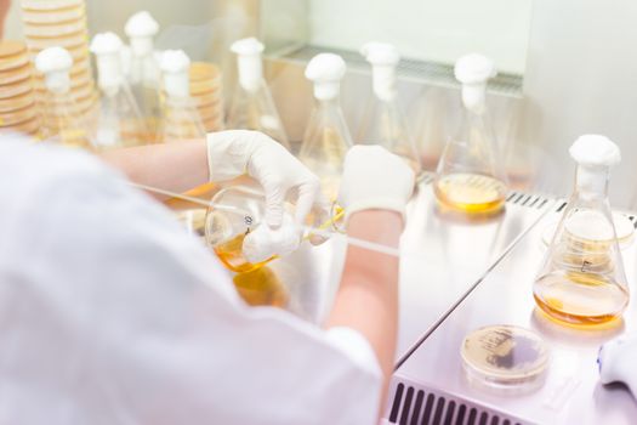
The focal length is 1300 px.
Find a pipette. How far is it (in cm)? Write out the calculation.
Position in the image: (306, 228)
Opposite edges: (129, 182), (398, 250)
Size in the image = sqrt((398 - 129)**2 + (250 - 182)**2) = 277 px
Real size ~ 27.2 cm
Distance from the camera = focal length * real size / size in the image = 1300 * 27.2 / 277 = 127.7 cm
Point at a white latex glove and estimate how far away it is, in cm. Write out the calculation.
Position in the image: (273, 183)
Opposite edges: (235, 130), (296, 247)
Size in the image = sqrt((296 - 235)**2 + (247 - 130)**2) = 132 px
Real size ~ 13.8 cm
Distance from the camera = focal length * real size / size in the image = 1300 * 13.8 / 132 = 135.9 cm
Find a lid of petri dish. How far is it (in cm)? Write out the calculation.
Position in the image: (505, 358)
Opposite edges: (461, 351), (547, 364)
Size in the image = sqrt((547 - 461)**2 + (364 - 351)**2) = 87 px
Real size ~ 8.9 cm
Distance from the camera = focal length * real size / size in the image = 1300 * 8.9 / 87 = 133.0 cm
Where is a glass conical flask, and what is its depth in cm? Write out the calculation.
Position in the image: (586, 247)
Opposite edges: (576, 324), (596, 135)
Size in the image = sqrt((596 - 576)**2 + (324 - 135)**2) = 190 px
Real size ~ 20.7 cm
Distance from the camera = focal length * real size / size in the image = 1300 * 20.7 / 190 = 141.6 cm
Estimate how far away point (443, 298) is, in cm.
133.7
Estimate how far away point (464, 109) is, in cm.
166.9
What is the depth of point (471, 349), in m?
1.343
